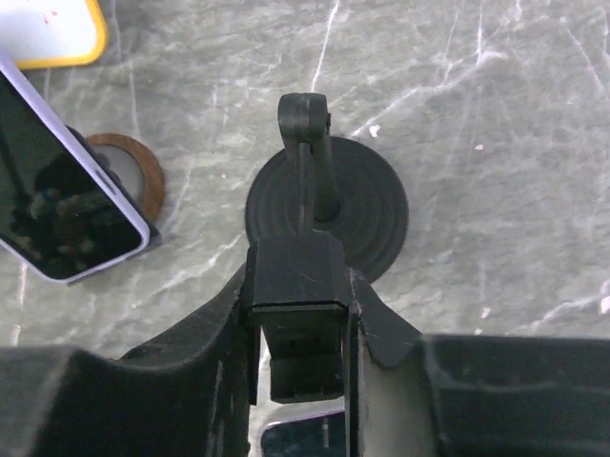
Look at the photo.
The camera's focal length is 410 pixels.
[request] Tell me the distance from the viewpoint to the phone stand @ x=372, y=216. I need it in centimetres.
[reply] Roughly 27.0 centimetres
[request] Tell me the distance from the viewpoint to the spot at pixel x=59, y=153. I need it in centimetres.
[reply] Roughly 23.2 centimetres
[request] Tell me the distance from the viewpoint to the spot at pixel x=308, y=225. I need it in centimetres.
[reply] Roughly 15.9 centimetres
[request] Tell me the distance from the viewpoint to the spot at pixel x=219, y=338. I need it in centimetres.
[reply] Roughly 8.2 centimetres
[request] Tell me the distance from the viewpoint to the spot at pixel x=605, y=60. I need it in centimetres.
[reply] Roughly 29.7 centimetres
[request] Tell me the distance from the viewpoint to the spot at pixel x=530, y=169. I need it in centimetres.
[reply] Roughly 28.5 centimetres
